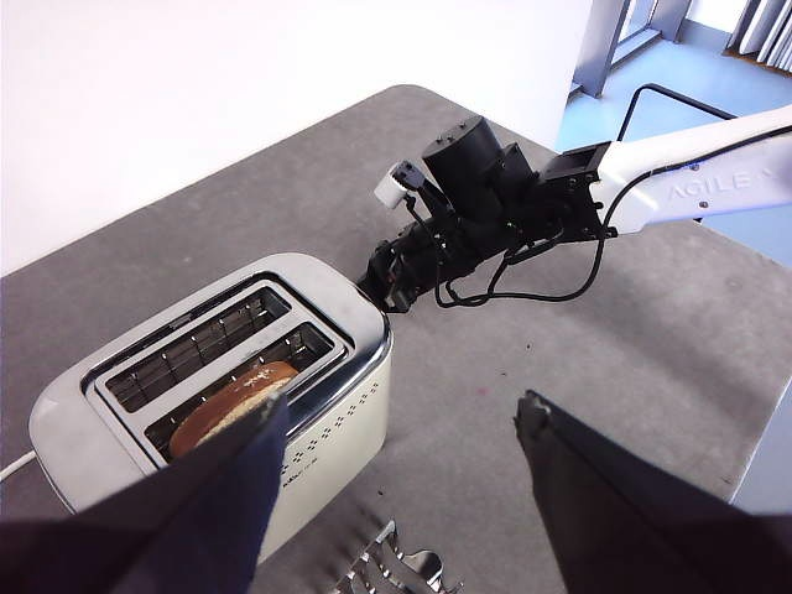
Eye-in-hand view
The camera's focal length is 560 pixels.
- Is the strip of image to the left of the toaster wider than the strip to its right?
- No
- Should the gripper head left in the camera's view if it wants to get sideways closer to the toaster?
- Yes
